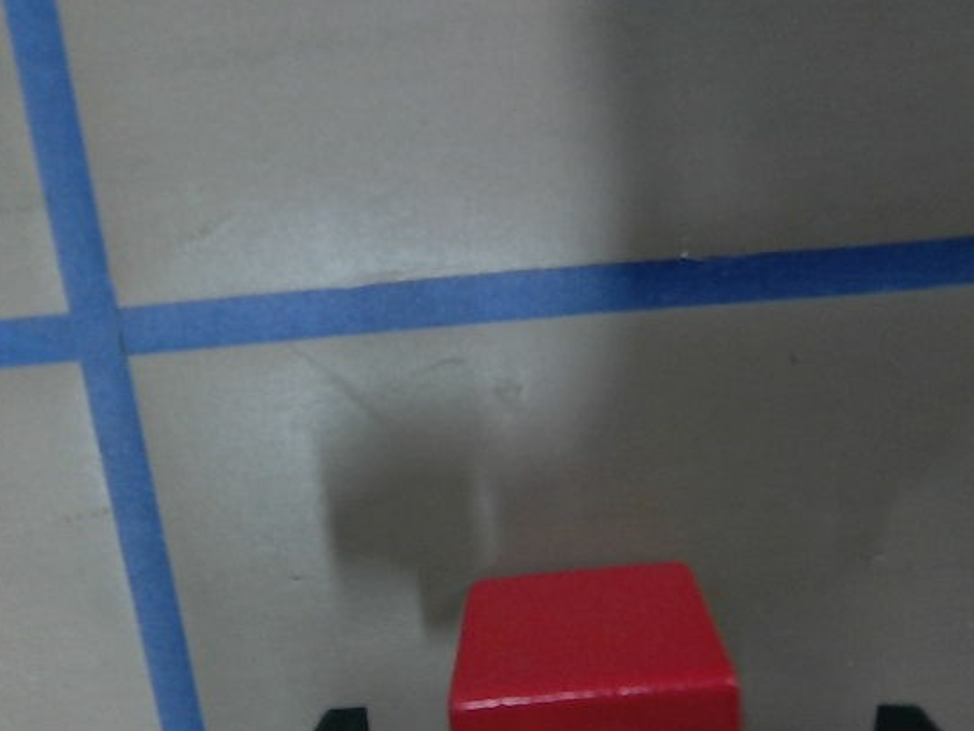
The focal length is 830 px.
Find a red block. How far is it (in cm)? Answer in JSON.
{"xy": [597, 726], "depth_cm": 14.0}
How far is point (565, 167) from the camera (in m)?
0.163
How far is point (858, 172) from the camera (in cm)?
16.5
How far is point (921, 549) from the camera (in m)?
0.185
